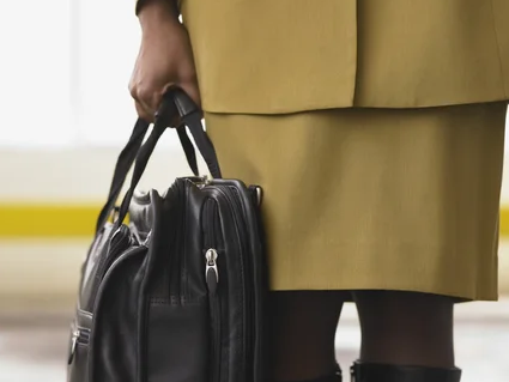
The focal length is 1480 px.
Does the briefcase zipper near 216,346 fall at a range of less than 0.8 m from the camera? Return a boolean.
False
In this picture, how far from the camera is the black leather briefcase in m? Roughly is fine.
1.8
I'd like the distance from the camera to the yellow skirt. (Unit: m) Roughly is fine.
1.9
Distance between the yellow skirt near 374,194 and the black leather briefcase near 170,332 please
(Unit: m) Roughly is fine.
0.3
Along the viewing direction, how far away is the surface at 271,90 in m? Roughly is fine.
1.9
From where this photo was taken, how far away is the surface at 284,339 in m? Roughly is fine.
1.9
